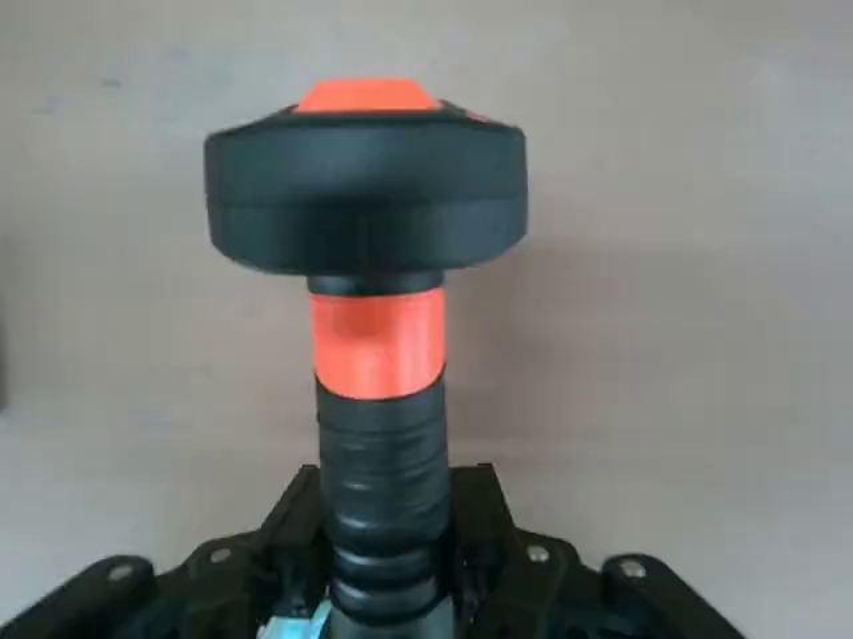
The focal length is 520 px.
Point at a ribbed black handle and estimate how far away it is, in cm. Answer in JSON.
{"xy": [383, 449], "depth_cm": 9.9}
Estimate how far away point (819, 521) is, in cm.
34.2
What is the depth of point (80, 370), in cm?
30.8
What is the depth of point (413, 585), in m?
0.11
